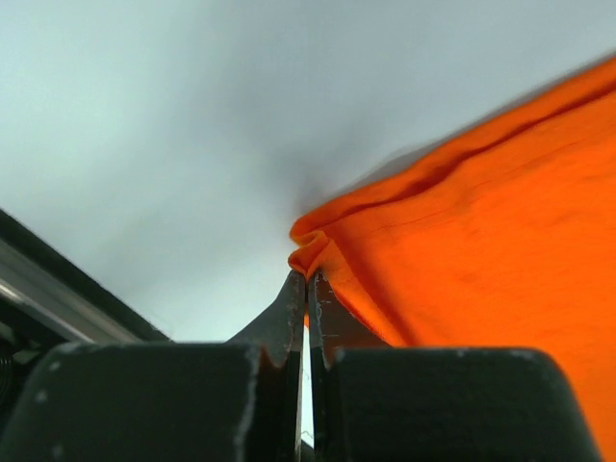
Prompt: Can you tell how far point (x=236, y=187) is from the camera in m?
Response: Roughly 0.159 m from the viewpoint.

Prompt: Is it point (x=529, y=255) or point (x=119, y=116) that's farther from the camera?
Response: My answer is point (x=529, y=255).

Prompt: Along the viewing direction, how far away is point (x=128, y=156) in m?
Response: Estimated at 0.149 m.

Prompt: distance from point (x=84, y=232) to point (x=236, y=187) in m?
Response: Roughly 0.075 m.

